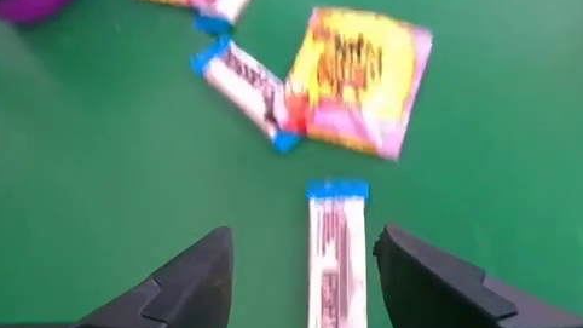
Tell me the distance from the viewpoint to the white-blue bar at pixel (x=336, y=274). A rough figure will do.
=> About 20 cm.
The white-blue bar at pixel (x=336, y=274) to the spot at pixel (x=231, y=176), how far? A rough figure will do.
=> About 9 cm.
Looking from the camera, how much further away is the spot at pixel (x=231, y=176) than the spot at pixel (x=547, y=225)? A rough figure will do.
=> About 5 cm.
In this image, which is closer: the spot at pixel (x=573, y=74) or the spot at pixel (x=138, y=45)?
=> The spot at pixel (x=573, y=74).
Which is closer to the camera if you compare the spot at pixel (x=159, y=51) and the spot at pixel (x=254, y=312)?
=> The spot at pixel (x=254, y=312).
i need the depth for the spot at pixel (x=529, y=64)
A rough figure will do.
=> About 22 cm.
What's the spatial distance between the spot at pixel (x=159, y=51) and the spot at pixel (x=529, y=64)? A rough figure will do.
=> About 24 cm.
